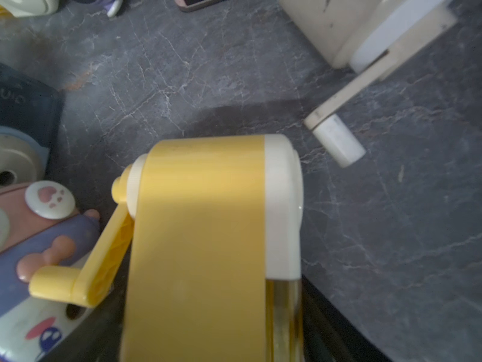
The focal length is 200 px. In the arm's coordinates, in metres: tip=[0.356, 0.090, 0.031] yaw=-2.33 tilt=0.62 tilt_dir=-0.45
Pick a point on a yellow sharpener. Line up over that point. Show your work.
Yellow sharpener: pixel (201, 235)
Spot straight below the gripper: (218, 292)
Offset right in the image ≈ -0.001 m
Offset up in the image ≈ 0.028 m
Image right, in the arm's axes = (cos(yaw), sin(yaw)) = (cos(-2.33), sin(-2.33)) = (-0.688, -0.725)
Image up, in the arm's axes = (-sin(yaw), cos(yaw)) = (0.725, -0.688)
Move = offset right · image right + offset up · image up = -0.001 · (-0.688, -0.725) + 0.028 · (0.725, -0.688) = (0.021, -0.019) m
Target = tip + move = (0.356, 0.090) + (0.021, -0.019) = (0.377, 0.071) m
Distance to move = √(0.021² + (-0.019)²) = 0.028 m
Lined up before the move (within 0.02 m)? 0.028 ≥ 0.02, so no
